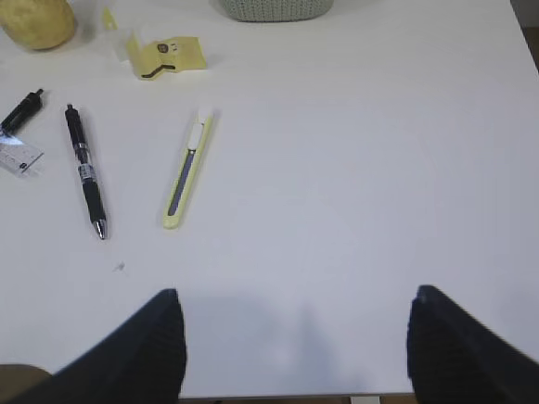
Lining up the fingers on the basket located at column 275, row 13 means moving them 12 millimetres to the left and 58 millimetres up.
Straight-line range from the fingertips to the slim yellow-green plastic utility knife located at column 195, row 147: 303 millimetres.
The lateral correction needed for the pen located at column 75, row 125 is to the left.
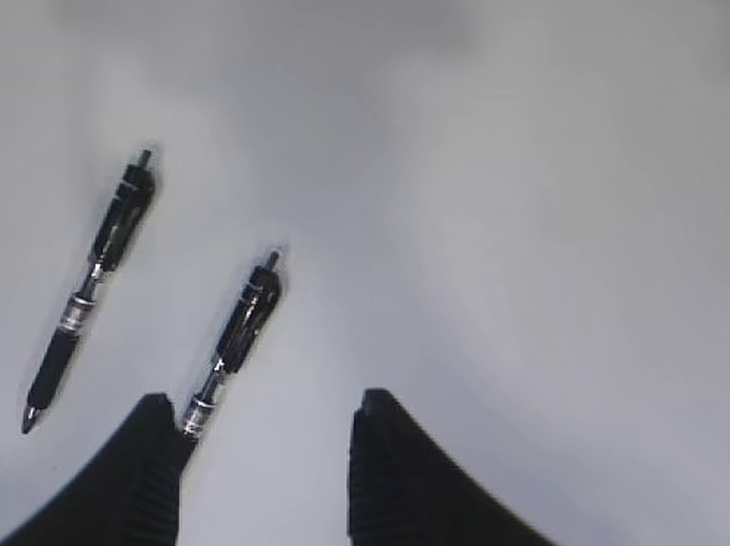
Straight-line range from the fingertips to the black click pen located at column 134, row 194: 217 millimetres.
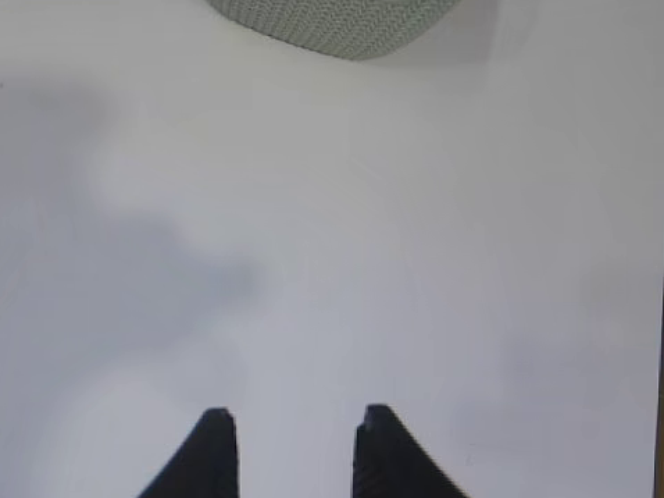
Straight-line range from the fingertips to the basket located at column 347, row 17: 274 millimetres.
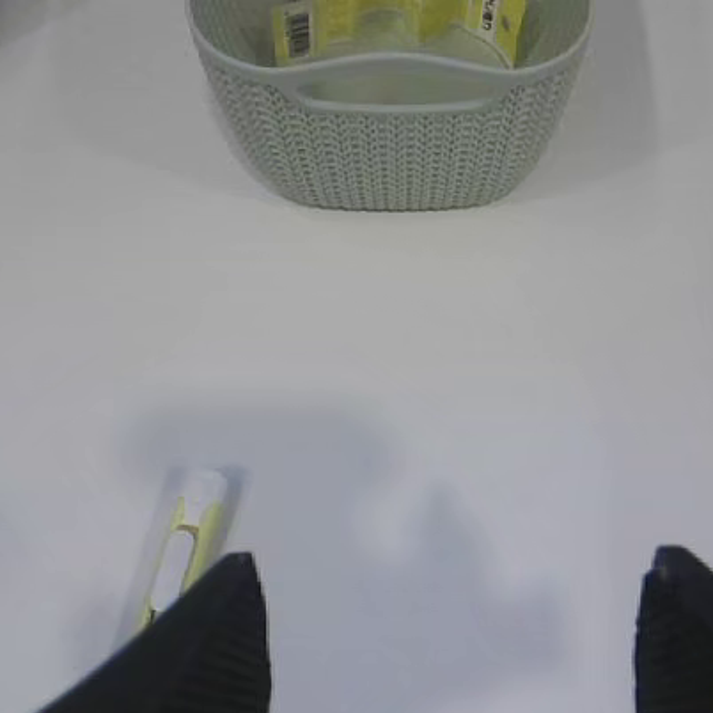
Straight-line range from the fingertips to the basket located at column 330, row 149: 250 millimetres.
